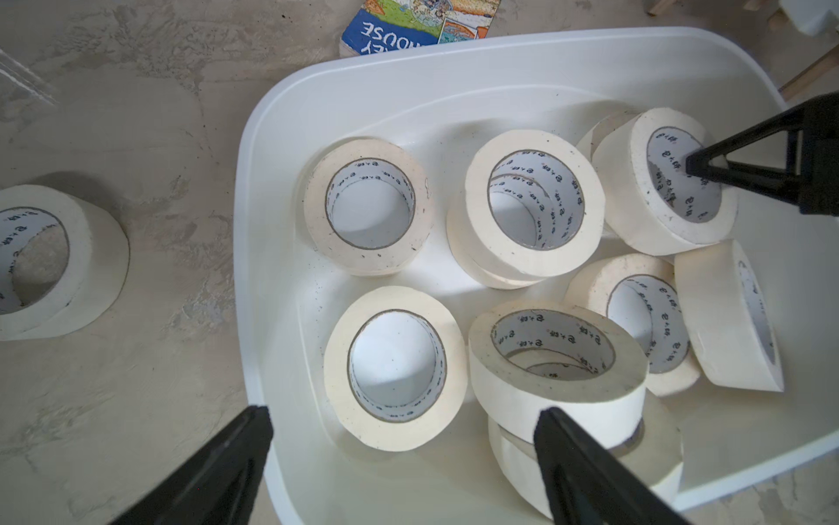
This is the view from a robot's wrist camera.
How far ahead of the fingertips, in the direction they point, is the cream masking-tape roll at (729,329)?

10.9 centimetres more.

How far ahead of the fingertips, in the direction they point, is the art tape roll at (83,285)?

13.3 centimetres more.

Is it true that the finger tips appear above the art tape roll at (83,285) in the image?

No.

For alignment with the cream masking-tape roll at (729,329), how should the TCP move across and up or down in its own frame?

It's 23.8 centimetres to the right and 5.6 centimetres down.

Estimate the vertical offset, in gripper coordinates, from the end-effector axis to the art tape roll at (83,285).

The up/down offset of the art tape roll at (83,285) from the tool axis, in the gripper's own frame, is 3.5 centimetres down.

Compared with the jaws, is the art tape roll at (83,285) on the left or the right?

Left.

